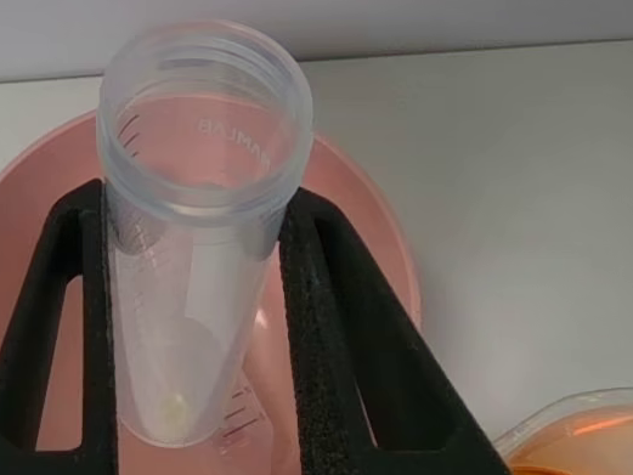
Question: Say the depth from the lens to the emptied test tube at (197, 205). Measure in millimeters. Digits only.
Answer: 109

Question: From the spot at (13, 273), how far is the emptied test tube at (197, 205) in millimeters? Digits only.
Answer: 183

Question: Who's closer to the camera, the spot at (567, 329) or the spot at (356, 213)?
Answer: spot at (356, 213)

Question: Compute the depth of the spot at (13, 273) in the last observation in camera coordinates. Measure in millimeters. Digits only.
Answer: 268

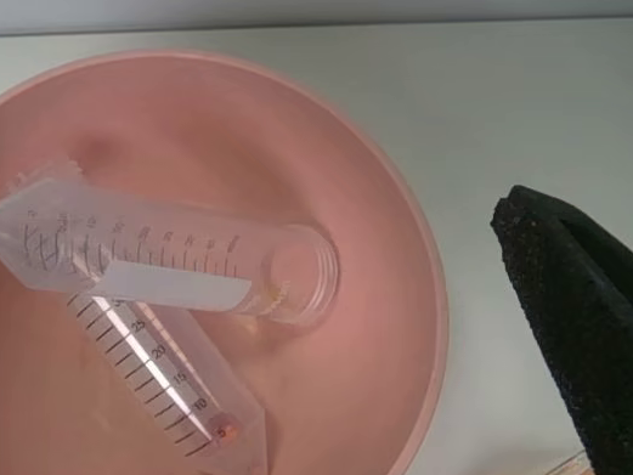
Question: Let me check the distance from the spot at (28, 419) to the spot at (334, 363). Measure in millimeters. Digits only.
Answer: 97

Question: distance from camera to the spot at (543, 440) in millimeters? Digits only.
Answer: 276

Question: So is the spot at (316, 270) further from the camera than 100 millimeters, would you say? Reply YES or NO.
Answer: YES

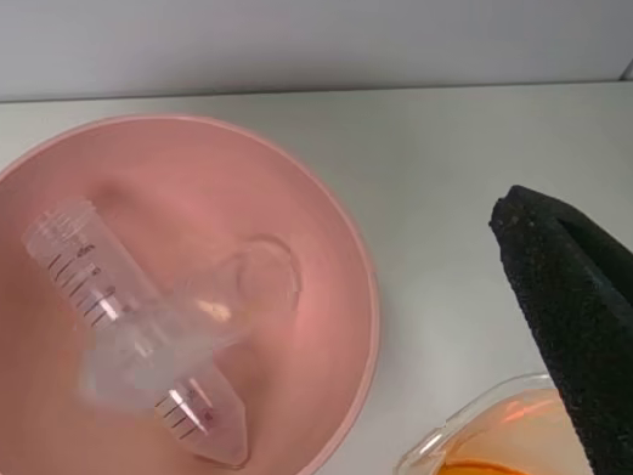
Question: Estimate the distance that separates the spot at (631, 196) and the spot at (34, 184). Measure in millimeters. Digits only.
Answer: 258

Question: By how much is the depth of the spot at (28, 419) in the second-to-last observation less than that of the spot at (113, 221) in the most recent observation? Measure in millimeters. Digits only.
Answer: 75

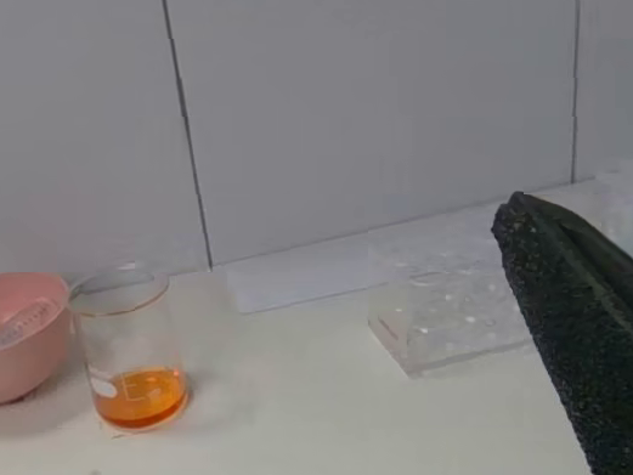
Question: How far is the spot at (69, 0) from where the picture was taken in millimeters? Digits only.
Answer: 663

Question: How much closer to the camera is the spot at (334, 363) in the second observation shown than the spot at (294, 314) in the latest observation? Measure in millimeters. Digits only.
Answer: 444

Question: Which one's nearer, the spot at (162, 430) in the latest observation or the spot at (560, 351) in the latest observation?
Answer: spot at (560, 351) in the latest observation

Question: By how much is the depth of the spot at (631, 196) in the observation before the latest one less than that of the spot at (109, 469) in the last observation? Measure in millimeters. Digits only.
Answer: 149

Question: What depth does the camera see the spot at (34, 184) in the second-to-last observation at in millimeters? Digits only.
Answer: 284

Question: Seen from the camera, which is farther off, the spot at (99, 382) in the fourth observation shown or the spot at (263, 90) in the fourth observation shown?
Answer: spot at (263, 90) in the fourth observation shown

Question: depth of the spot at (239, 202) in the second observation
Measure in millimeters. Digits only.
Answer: 262

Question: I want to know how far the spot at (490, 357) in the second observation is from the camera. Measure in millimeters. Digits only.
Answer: 285

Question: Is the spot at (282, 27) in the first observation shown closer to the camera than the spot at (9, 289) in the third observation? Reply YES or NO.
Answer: NO

